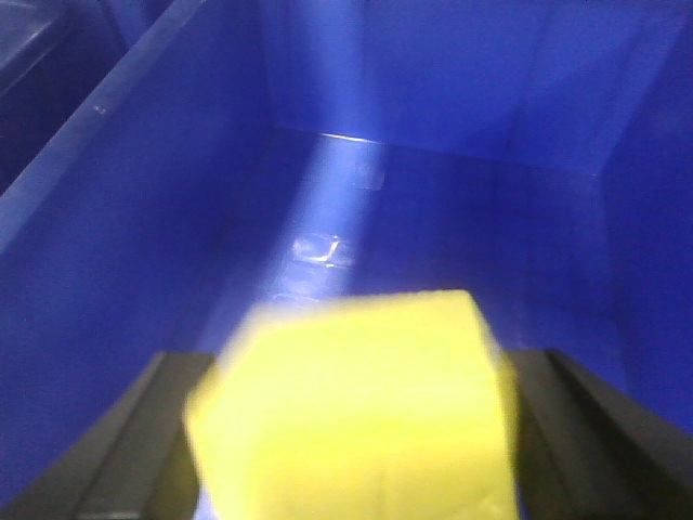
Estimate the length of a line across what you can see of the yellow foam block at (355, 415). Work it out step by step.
Physical span ≈ 5.1 cm
Opposite edges: (189, 429), (500, 403)
Apparent span = √((500 - 189)² + (429 - 403)²) = 312 px
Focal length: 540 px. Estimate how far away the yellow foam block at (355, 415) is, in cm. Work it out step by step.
Distance = focal length × physical span / apparent span = 540 × 5.1 / 312 = 8.8 cm
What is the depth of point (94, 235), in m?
0.273
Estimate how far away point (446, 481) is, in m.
0.084
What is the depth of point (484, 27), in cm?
42.6
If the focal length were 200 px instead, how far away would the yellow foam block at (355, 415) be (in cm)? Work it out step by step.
Distance = focal length × physical span / apparent span = 200 × 5.1 / 312 = 3.3 cm
